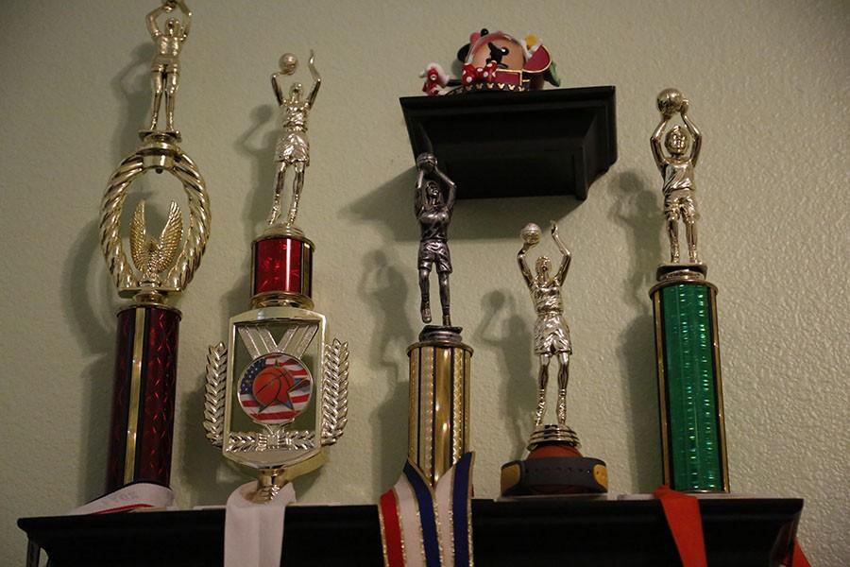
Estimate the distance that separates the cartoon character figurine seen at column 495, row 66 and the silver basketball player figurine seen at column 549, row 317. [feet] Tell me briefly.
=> Just about 0.6 ft.
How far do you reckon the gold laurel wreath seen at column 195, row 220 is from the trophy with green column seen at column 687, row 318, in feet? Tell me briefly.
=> Straight line: 1.2 ft.
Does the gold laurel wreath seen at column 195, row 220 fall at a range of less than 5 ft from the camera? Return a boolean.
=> true
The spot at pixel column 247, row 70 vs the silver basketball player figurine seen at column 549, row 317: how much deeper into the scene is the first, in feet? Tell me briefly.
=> Looks like 0.6 ft.
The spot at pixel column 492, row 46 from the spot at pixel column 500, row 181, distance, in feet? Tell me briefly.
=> approx 0.3 ft
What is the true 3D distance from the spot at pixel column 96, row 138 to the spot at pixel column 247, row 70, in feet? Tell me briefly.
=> Just about 0.4 ft.
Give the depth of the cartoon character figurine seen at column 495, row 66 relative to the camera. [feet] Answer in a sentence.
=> It's roughly 4.2 ft from the lens.
